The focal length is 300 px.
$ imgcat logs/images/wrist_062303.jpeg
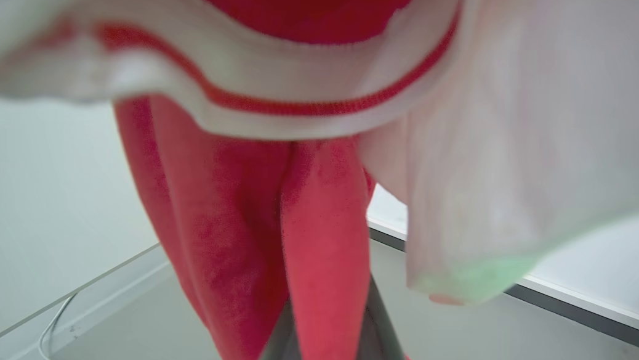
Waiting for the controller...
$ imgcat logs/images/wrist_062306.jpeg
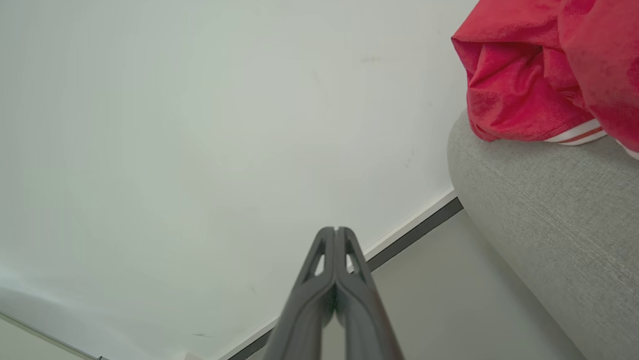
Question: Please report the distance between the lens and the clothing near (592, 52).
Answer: About 17.0 centimeters from the camera.

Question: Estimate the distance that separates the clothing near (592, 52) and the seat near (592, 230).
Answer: Best guess: 11.9 centimeters.

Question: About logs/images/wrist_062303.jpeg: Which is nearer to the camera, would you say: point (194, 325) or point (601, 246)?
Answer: Pretty sure it's point (601, 246).

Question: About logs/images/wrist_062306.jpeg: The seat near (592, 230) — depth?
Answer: About 19.8 centimeters.

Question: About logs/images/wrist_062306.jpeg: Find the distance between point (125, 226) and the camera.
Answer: Point (125, 226) sits about 76.0 centimeters away.

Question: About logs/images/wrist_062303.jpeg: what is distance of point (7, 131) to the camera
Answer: About 50.4 centimeters from the camera.

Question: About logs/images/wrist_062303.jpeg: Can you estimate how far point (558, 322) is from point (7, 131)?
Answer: Around 105.3 centimeters, point to point.

